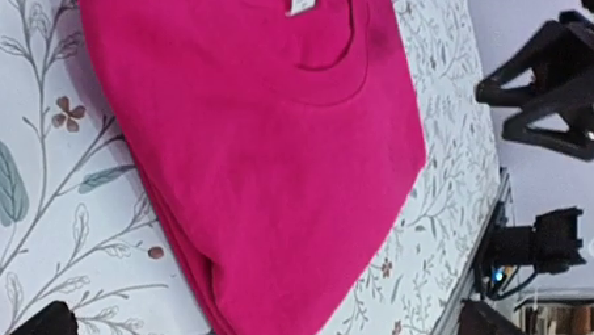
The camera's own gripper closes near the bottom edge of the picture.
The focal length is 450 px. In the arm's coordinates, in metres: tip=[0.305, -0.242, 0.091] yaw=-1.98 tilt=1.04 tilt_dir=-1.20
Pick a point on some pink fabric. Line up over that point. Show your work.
Pink fabric: pixel (270, 124)
Going straight down, the gripper lands at: (80, 274)
Gap right in the picture: about 0.084 m
Gap up in the picture: about 0.067 m
Picture right, in the arm's axes = (cos(yaw), sin(yaw)) = (cos(-1.98), sin(-1.98)) = (-0.398, -0.917)
Picture up, in the arm's axes = (-sin(yaw), cos(yaw)) = (0.917, -0.398)
Move = gap right * picture right + gap up * picture up = 0.084 * (-0.398, -0.917) + 0.067 * (0.917, -0.398) = (0.028, -0.104) m
Target = tip + move = (0.305, -0.242) + (0.028, -0.104) = (0.333, -0.346) m
Length of the move = sqrt(0.028^2 + (-0.104)^2) = 0.108 m
Lined up already (within 0.02 m)? 0.108 >= 0.02, so no
